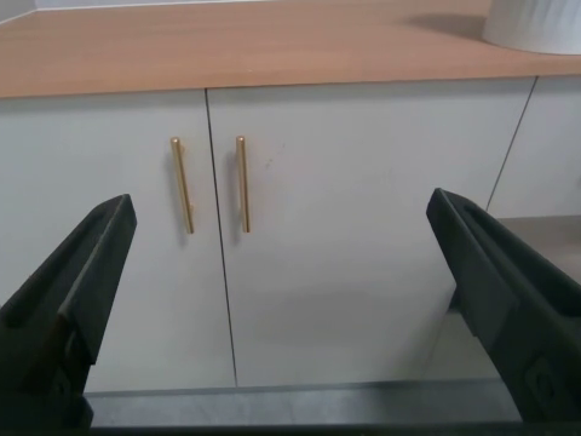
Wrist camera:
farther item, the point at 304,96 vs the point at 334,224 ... The point at 334,224
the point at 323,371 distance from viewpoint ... 84.8 centimetres
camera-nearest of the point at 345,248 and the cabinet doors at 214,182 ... The cabinet doors at 214,182
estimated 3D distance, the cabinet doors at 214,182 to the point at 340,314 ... 35.7 centimetres
